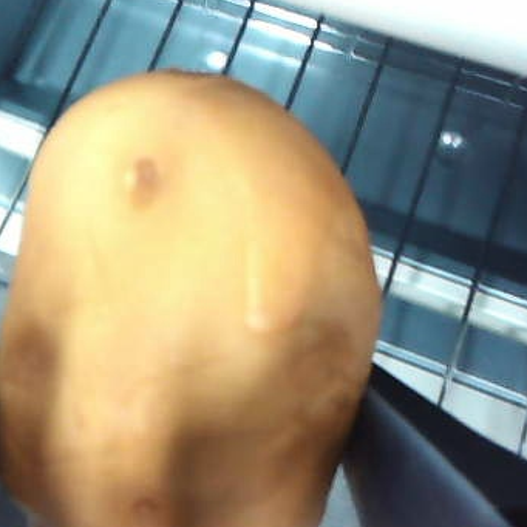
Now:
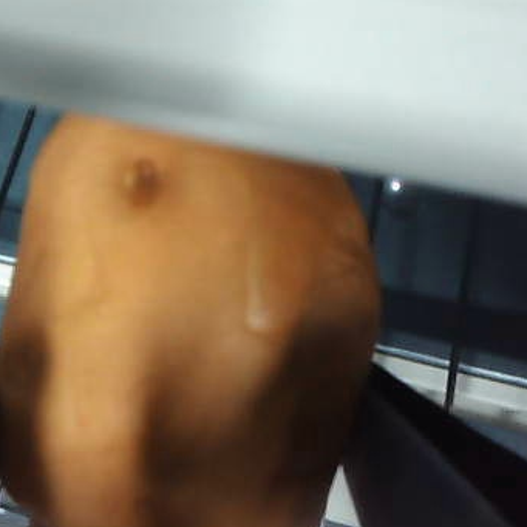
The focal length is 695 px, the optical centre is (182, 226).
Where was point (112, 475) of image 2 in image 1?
moved
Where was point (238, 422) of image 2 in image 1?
moved
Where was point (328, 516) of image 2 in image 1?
hidden
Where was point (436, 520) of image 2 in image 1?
on the gripper
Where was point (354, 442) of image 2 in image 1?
on the gripper
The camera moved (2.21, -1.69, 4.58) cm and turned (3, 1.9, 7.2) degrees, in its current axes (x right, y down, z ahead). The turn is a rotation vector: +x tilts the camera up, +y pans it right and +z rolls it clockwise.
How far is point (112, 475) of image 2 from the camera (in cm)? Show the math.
Same point in image 1: it moved, so can't triangulate
Depth ≈ 8.9 cm
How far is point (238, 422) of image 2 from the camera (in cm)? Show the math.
Same point in image 1: it moved, so can't triangulate
Depth ≈ 9.0 cm
